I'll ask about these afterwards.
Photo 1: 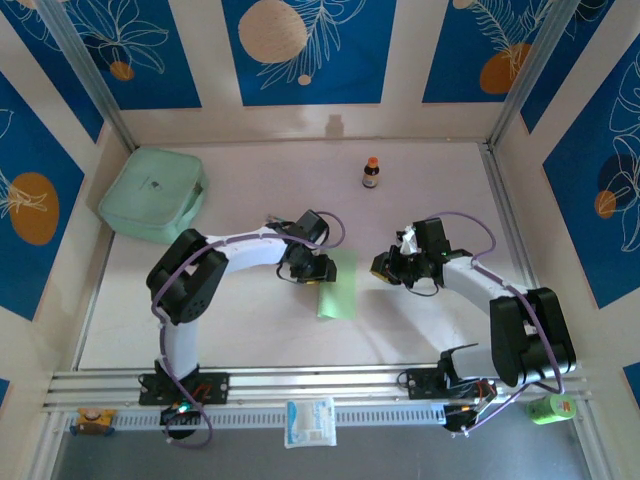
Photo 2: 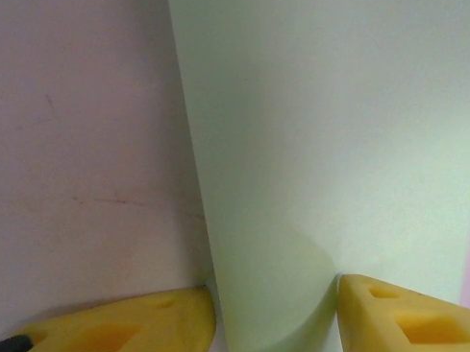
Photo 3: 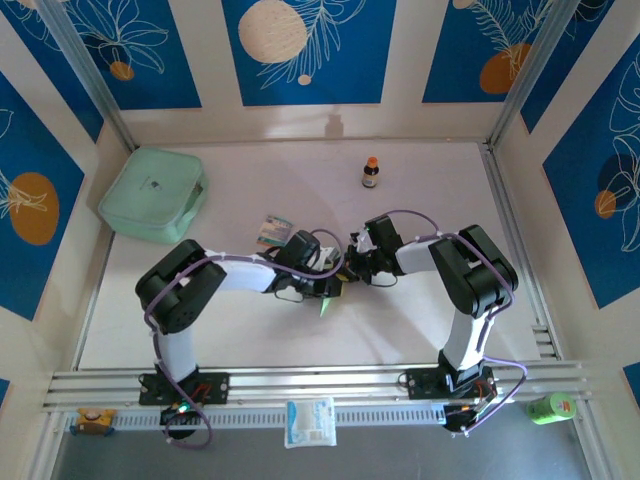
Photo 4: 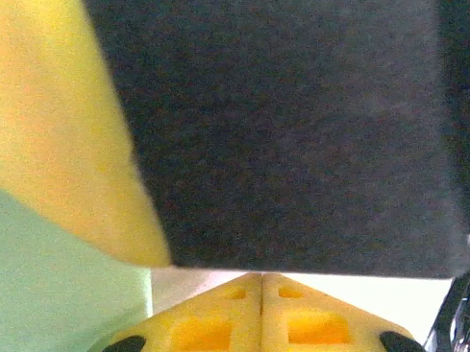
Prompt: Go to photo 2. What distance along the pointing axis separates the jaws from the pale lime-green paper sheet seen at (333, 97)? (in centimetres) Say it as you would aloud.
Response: one centimetre

